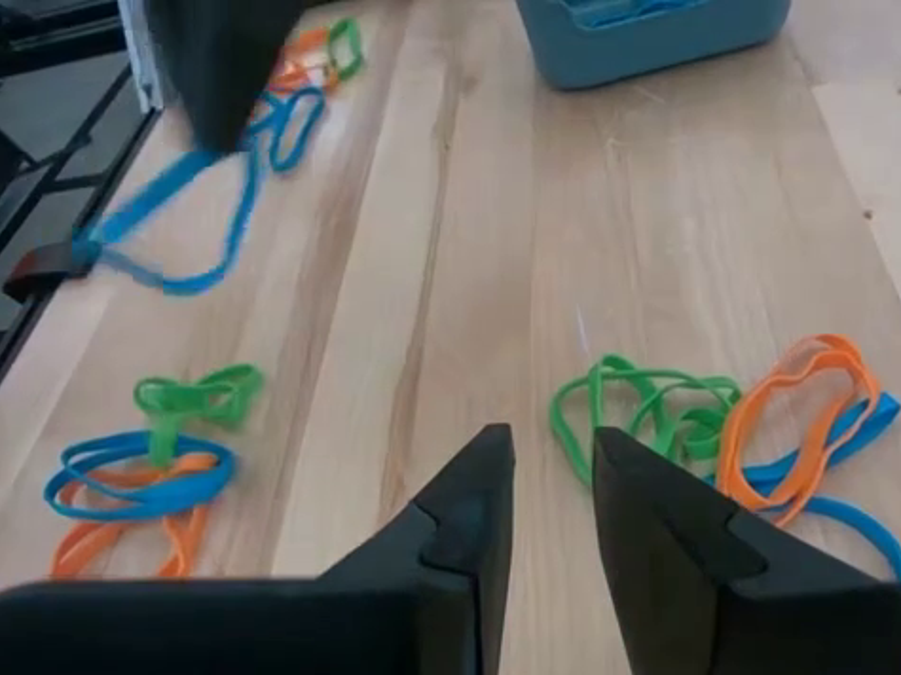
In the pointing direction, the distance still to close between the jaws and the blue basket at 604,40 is 0.252 metres.
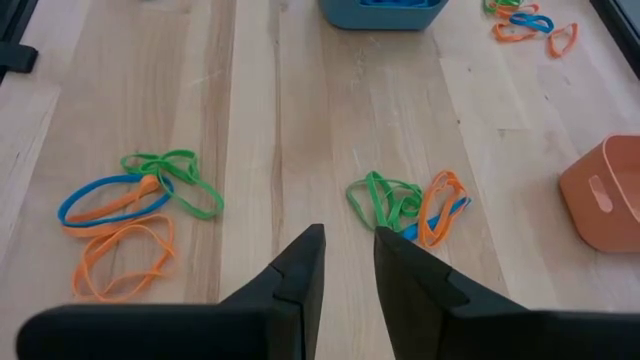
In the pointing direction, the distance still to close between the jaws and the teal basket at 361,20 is 0.300 metres.
